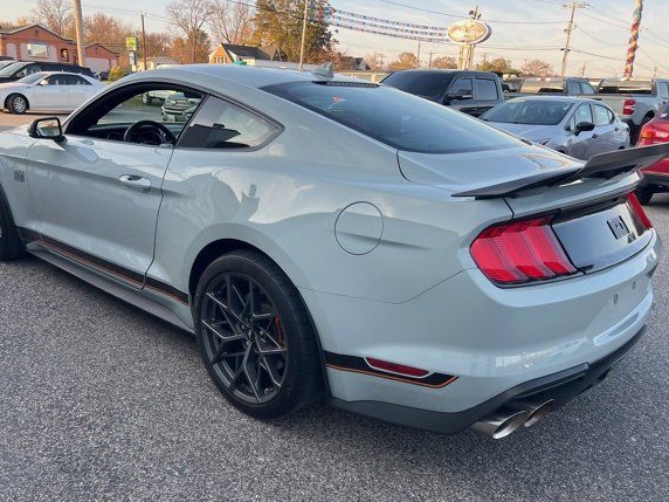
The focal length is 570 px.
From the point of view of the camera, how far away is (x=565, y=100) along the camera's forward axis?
932 cm

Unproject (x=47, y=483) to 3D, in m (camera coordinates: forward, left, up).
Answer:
(2.08, 1.07, -0.86)

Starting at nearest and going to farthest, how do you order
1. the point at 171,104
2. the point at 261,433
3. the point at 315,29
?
the point at 261,433, the point at 171,104, the point at 315,29

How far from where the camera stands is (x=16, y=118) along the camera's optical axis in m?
17.6

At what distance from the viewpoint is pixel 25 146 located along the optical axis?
152 inches

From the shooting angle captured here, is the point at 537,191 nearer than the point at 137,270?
Yes

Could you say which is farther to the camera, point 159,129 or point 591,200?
point 159,129

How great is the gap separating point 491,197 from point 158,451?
165 cm

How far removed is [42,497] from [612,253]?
2338 millimetres

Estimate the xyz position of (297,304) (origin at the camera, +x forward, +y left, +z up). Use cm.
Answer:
(225, 15, -21)

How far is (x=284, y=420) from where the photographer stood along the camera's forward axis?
2.57 m

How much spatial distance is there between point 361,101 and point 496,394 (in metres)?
1.62

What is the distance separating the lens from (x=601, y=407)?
280cm

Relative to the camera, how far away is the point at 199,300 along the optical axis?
267 centimetres

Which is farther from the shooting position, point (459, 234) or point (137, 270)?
point (137, 270)

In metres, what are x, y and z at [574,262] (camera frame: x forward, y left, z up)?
(2.10, -0.88, -0.04)

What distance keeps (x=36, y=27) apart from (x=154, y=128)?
272ft

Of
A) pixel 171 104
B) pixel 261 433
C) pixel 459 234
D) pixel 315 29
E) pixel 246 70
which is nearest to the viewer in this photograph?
pixel 459 234

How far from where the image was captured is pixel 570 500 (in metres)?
2.16

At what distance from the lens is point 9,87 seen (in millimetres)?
18669

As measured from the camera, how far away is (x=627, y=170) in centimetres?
225

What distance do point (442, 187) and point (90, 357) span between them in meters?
2.13

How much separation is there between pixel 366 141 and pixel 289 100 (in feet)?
1.70
